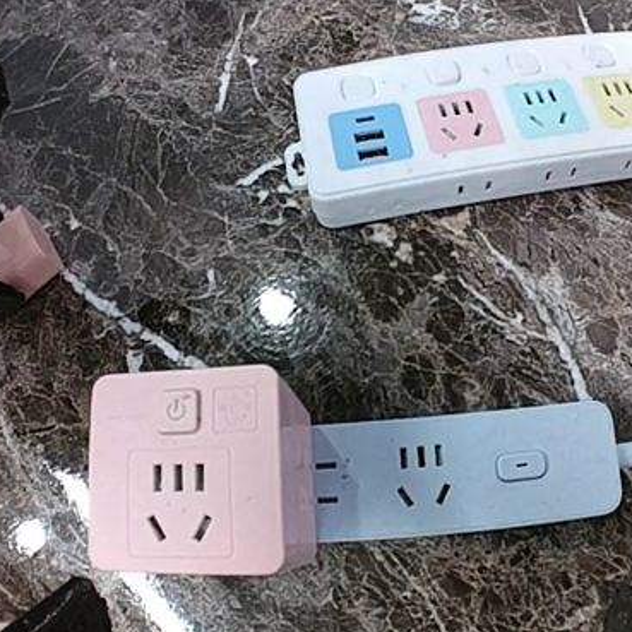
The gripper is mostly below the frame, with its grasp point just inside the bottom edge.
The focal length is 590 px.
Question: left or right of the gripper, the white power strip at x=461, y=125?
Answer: Going by the photo, right.

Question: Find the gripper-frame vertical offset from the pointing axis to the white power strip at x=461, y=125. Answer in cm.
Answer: You'd move 6.0 centimeters up.

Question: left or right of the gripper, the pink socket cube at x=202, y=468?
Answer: Going by the photo, left.

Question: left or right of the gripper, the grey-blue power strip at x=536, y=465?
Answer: Going by the photo, right.

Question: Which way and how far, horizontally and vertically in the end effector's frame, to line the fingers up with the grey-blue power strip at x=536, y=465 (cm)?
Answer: Go 6.4 centimeters right and 4.4 centimeters down.

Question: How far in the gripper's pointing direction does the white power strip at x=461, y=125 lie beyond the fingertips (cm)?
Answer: The white power strip at x=461, y=125: 20.4 centimeters.

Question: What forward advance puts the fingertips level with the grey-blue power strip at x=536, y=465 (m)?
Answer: 0.098 meters along the approach axis.

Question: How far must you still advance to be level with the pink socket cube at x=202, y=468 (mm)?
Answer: Approx. 61 millimeters.

